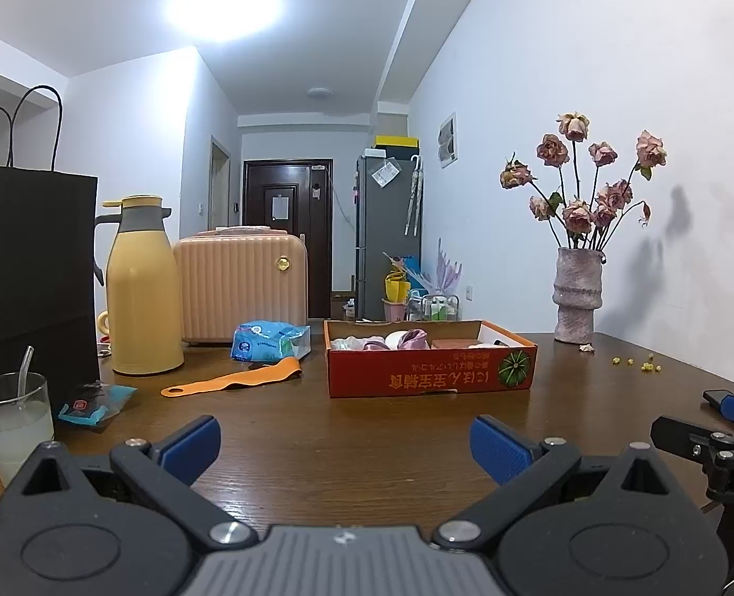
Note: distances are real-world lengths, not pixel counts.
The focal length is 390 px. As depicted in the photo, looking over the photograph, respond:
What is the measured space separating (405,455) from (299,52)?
3.574m

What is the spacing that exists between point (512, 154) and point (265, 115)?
12.729ft

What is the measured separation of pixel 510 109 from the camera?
1629 mm

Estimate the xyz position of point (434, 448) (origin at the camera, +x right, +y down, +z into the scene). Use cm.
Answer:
(7.5, 16.3, 40.3)

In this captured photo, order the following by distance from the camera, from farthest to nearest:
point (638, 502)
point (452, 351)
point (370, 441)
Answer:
point (452, 351)
point (370, 441)
point (638, 502)

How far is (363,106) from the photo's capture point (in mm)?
4372

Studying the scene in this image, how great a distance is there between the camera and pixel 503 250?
184.1 cm

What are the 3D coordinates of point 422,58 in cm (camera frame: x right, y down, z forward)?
(48.3, -199.6, 281.1)

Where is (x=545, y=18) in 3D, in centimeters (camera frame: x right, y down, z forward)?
(73.6, -114.2, 116.5)

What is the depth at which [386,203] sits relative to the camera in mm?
3412

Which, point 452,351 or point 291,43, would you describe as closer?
point 452,351

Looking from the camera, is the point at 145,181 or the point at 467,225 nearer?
the point at 467,225

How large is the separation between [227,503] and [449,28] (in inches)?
117.76

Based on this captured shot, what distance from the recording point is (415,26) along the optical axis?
2.312m

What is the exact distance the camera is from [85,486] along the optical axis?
59 millimetres

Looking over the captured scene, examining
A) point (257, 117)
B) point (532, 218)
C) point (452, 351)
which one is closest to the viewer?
point (452, 351)

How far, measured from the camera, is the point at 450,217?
104.56 inches

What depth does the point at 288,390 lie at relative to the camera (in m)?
0.568

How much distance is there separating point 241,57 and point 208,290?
125.71 inches

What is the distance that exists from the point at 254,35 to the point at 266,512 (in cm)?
339.4

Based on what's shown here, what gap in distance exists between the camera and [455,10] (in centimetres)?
202.7

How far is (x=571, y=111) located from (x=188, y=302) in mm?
1367
